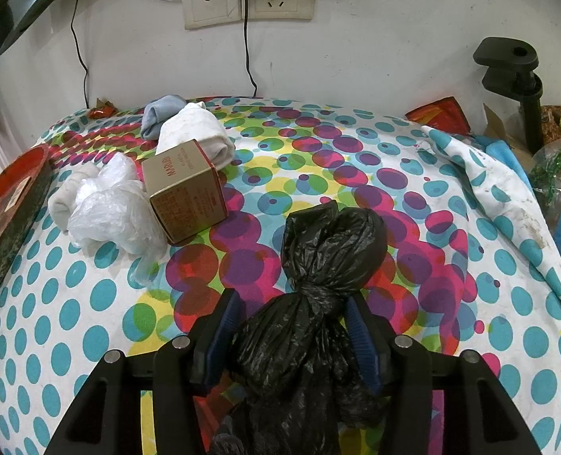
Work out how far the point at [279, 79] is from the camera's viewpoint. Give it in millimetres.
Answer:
278 mm
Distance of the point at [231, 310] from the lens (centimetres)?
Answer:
10.0 cm
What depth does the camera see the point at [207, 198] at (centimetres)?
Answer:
14.2 cm
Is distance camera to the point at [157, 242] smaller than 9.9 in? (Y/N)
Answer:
Y
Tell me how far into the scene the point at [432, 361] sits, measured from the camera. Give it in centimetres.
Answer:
6.4 cm
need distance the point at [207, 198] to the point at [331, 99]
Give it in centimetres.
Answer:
23.2 cm
